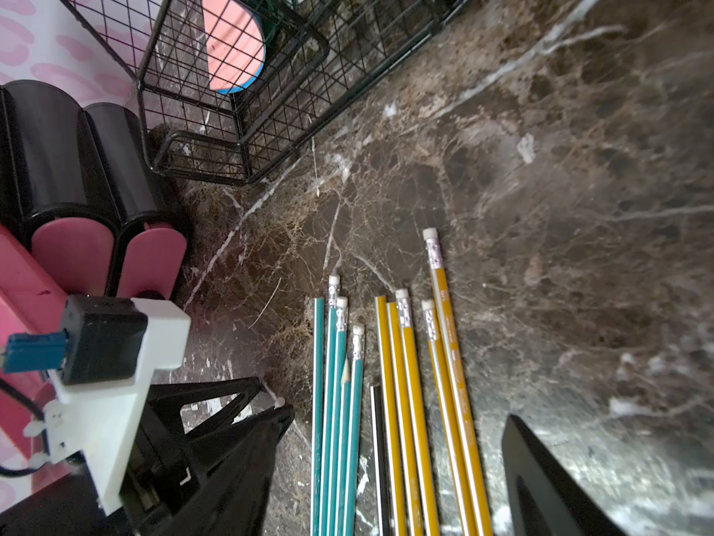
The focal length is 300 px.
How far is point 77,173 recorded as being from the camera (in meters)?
0.284

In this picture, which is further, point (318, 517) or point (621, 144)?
point (318, 517)

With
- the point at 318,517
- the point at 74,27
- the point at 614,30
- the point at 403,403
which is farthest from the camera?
the point at 74,27

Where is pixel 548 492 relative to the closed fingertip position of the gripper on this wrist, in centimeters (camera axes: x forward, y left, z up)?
(-2.7, -3.5, 0.3)

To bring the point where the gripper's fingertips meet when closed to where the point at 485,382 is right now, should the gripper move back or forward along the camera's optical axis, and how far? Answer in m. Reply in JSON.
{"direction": "forward", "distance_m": 0.047}

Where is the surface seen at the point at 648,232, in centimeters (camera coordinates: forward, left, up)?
(10.1, -10.3, 1.2)

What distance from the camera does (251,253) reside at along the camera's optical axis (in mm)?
266

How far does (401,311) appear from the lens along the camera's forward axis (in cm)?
16.2

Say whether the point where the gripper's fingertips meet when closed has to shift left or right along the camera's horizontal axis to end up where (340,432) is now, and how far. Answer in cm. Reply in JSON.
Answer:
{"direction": "left", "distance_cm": 2.0}

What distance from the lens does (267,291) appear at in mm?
252

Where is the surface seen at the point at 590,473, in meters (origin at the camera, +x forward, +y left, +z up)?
(0.115, -0.093, -0.076)

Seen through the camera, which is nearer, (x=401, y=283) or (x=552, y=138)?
(x=552, y=138)

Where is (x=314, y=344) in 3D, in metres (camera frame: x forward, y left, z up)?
(0.208, 0.029, -0.049)

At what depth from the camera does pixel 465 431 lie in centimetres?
14.2

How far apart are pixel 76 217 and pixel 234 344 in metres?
0.165

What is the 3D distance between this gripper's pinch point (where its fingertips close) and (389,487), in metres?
0.113

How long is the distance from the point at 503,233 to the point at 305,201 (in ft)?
0.450

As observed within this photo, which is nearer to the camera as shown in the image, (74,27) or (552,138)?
(552,138)

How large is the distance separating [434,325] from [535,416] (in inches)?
2.19

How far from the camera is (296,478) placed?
0.785 ft

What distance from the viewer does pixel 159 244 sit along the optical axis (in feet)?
1.033

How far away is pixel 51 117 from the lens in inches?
12.04

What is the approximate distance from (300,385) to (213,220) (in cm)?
18.0

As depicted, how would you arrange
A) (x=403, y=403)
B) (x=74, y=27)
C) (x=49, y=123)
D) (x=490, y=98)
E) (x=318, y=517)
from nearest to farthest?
(x=490, y=98)
(x=403, y=403)
(x=318, y=517)
(x=49, y=123)
(x=74, y=27)

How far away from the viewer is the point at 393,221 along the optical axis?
0.170 m

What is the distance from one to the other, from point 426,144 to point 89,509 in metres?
0.240

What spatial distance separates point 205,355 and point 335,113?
0.274m
